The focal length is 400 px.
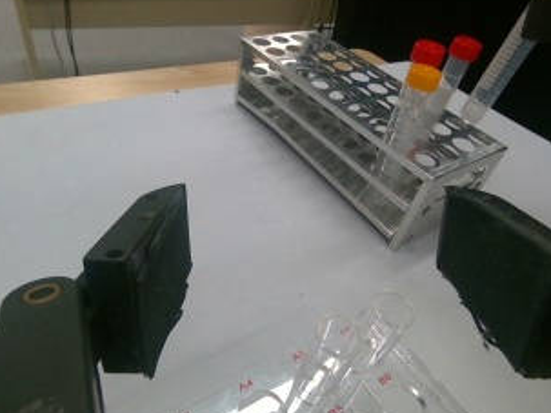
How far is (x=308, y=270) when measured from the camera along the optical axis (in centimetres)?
28.1

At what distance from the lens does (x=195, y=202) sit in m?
0.312

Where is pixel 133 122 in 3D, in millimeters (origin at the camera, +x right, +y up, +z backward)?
(-137, 81, -380)

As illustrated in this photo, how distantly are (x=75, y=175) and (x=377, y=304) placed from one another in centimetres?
25.0

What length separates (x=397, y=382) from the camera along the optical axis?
6.04 inches

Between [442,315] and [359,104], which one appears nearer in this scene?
[442,315]

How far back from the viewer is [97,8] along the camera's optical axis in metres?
1.358

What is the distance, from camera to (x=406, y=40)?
53.97 inches

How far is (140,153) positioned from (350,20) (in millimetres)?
1301

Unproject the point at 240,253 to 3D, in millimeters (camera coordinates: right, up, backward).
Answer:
(-25, -34, -282)

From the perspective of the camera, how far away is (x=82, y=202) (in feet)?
0.957

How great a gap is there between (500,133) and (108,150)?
460 mm

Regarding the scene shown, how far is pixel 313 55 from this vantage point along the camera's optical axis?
38.6cm

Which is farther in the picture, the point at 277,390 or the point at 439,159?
the point at 439,159

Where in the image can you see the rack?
(344, 124)

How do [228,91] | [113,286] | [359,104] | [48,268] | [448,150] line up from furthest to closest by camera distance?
[228,91] > [359,104] > [448,150] > [48,268] > [113,286]

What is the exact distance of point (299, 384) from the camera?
0.145 metres
